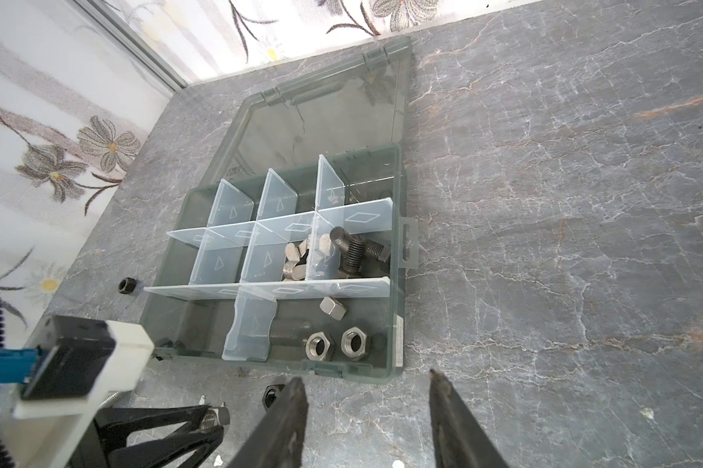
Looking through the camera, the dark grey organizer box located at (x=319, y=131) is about 391 millimetres away.
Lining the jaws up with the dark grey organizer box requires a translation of 61 millimetres left and 34 millimetres up.
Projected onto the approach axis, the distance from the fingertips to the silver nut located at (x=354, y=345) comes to 119 millimetres.
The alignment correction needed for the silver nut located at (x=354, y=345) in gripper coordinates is 8 millimetres left and 107 millimetres down.
